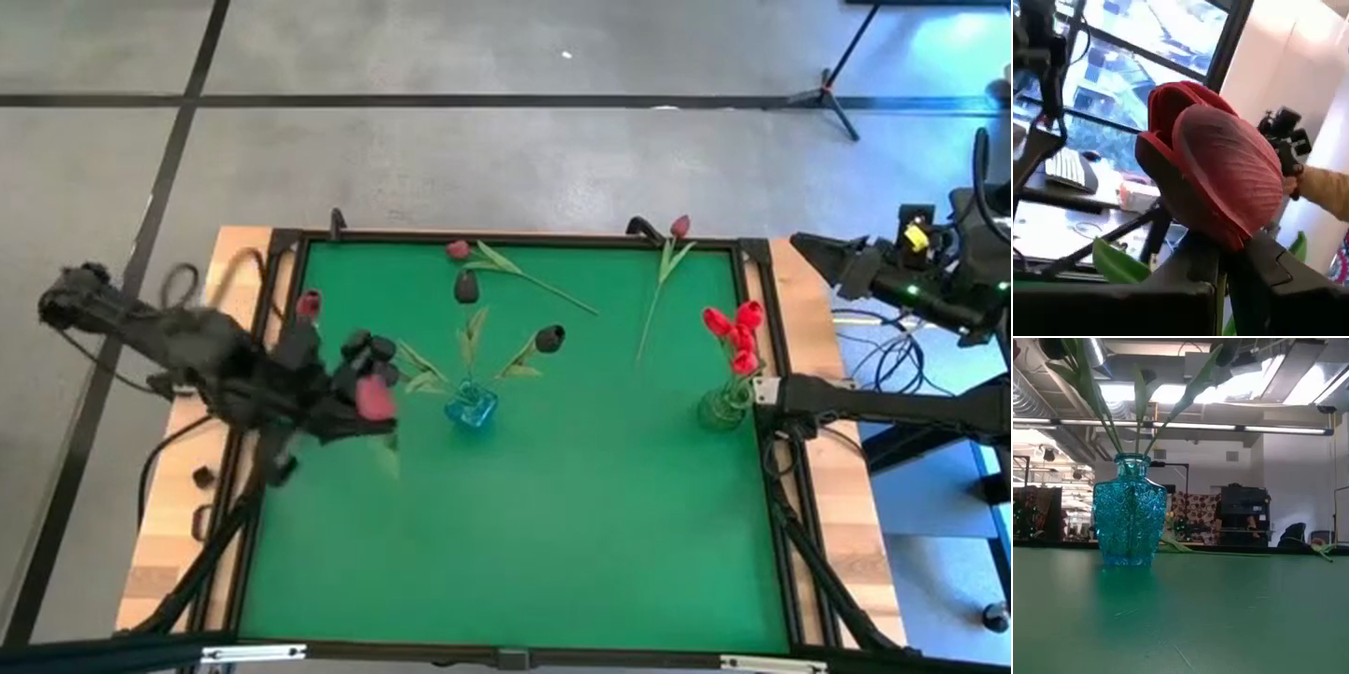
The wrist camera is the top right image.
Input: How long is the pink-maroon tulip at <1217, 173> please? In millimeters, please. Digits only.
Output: 52
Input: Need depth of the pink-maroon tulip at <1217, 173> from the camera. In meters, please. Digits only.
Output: 0.085
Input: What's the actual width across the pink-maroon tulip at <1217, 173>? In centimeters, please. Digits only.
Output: 3.5
